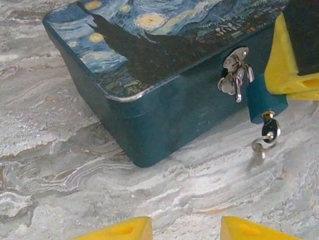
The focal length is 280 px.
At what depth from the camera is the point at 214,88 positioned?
0.641 feet

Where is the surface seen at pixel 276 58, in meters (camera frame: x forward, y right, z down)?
(0.136, 0.058, -0.031)

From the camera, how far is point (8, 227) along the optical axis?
7.84 inches

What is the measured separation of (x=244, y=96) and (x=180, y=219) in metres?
0.11

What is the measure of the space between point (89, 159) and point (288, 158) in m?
0.16

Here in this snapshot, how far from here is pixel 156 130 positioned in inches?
7.39

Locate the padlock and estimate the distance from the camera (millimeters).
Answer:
[264, 101], 155 millimeters

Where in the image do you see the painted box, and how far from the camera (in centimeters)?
(164,47), 18.4 centimeters

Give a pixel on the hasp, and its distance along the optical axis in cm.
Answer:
[236, 67], 18.5 cm

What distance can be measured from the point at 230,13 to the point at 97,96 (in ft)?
0.37

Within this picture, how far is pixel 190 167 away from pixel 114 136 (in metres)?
0.06

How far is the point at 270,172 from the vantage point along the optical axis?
8.16 inches

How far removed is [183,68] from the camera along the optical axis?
17.0 cm

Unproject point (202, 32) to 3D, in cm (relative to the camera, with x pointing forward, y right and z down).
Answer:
(19.0, 2.9, -5.9)

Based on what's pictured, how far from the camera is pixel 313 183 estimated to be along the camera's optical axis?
0.651 ft

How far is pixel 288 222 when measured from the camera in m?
0.18

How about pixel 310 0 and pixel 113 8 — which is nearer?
pixel 310 0

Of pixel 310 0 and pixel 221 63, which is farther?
pixel 221 63

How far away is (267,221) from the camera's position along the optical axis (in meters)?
0.18

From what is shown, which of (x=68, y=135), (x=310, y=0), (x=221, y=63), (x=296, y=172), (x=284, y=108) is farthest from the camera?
(x=68, y=135)
